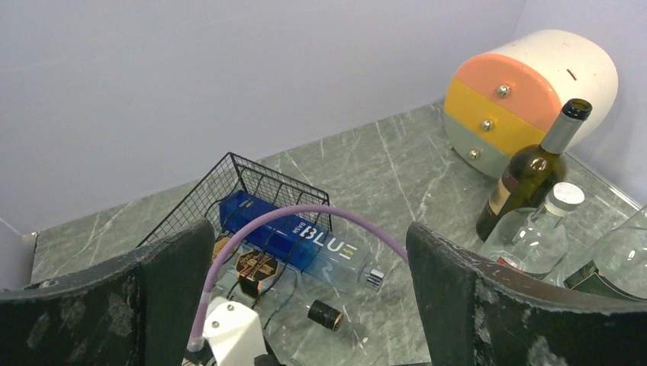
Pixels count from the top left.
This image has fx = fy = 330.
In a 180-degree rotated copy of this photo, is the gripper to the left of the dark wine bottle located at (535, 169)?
no
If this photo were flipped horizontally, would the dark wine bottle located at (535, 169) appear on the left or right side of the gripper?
left
